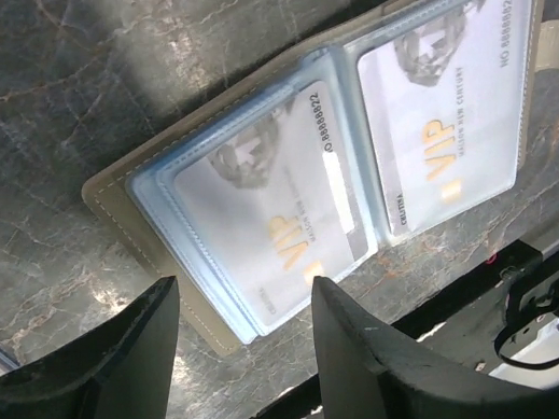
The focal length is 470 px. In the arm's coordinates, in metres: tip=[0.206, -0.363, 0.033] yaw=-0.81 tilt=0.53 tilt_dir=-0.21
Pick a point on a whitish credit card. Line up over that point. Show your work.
Whitish credit card: at (444, 77)
Spot straight below the gripper: (230, 267)
Error right in the image ≈ 0.074 m
Error up in the image ≈ 0.056 m
Image right, in the arm's axes = (cos(yaw), sin(yaw)) = (cos(-0.81), sin(-0.81)) = (0.689, -0.724)
Image up, in the arm's axes = (-sin(yaw), cos(yaw)) = (0.724, 0.689)
Move = error right × image right + error up × image up = 0.074 × (0.689, -0.724) + 0.056 × (0.724, 0.689) = (0.092, -0.015) m
Goal = tip + move = (0.206, -0.363) + (0.092, -0.015) = (0.298, -0.378) m
Distance to move = √(0.092² + (-0.015)²) = 0.093 m
Lined up before the move (within 0.02 m)? 0.093 ≥ 0.02, so no
